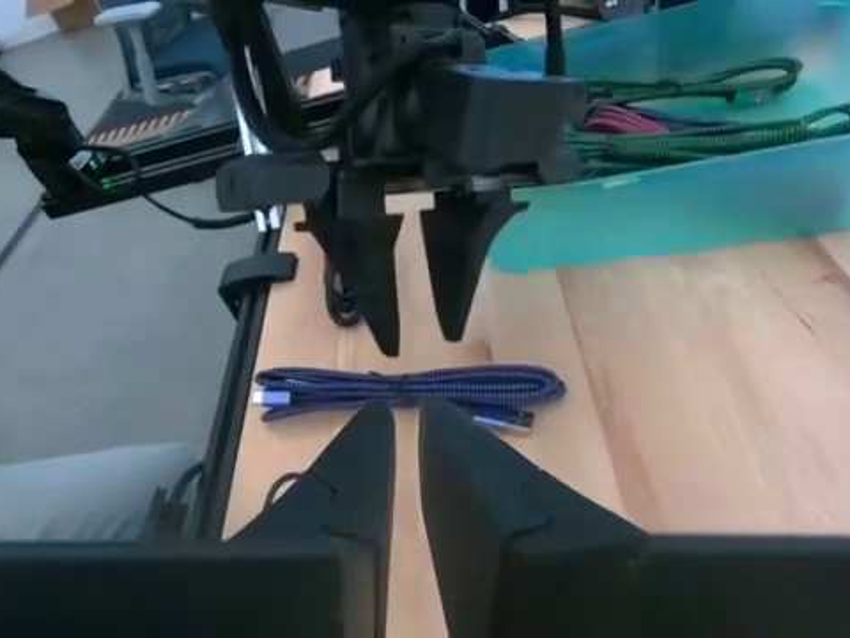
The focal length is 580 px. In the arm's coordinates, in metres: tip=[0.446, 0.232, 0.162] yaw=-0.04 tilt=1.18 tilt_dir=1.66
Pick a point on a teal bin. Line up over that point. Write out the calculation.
Teal bin: pixel (808, 188)
Where the gripper would land: below the picture
Gap right in the picture ≈ 0.201 m
Gap up in the picture ≈ 0.204 m
Picture right, in the arm's axes = (cos(yaw), sin(yaw)) = (cos(-0.04), sin(-0.04)) = (0.999, -0.040)
Picture up, in the arm's axes = (-sin(yaw), cos(yaw)) = (0.040, 0.999)
Move = gap right × picture right + gap up × picture up = 0.201 × (0.999, -0.040) + 0.204 × (0.040, 0.999) = (0.209, 0.196) m
Target = tip + move = (0.446, 0.232) + (0.209, 0.196) = (0.655, 0.428) m
Length of the move = √(0.209² + 0.196²) = 0.287 m
Lined up before moving (within 0.02 m)? 0.287 ≥ 0.02, so no
